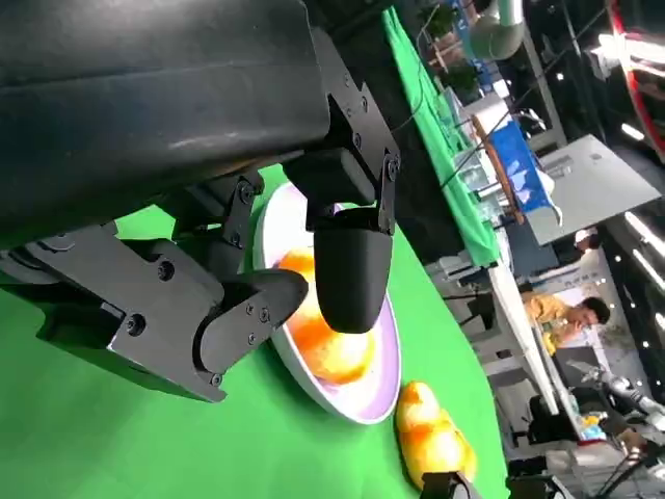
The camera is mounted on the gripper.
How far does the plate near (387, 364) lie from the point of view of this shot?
0.37 metres

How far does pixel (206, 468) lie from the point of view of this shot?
0.18 metres

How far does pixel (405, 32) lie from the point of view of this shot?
1.03 metres

